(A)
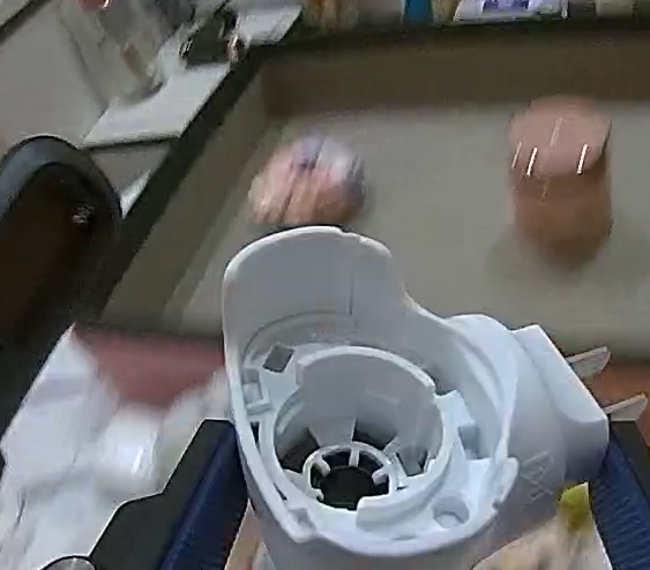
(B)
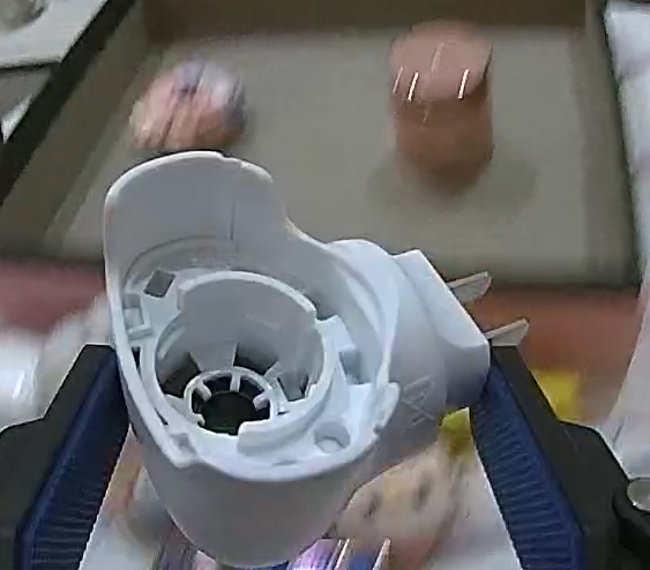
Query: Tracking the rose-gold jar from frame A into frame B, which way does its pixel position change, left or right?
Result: Left.
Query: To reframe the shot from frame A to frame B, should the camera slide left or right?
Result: Right.
